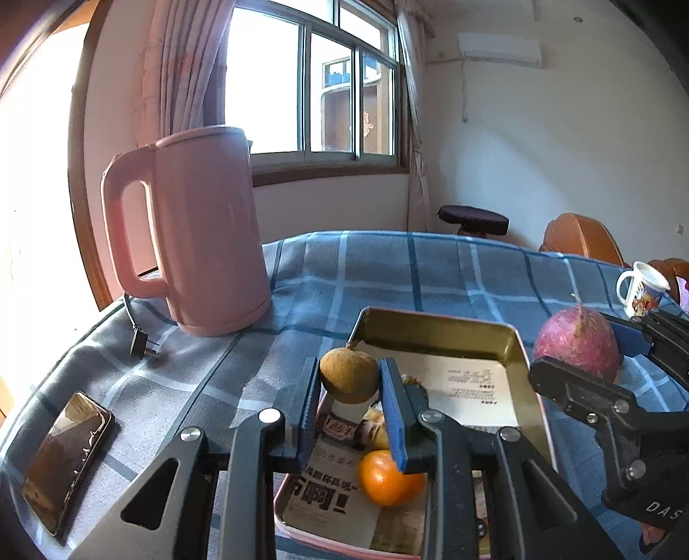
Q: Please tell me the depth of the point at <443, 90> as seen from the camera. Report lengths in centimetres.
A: 187cm
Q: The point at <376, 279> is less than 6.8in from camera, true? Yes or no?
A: No
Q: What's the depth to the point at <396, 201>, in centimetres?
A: 218cm
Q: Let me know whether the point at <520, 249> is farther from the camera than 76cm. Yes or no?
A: No
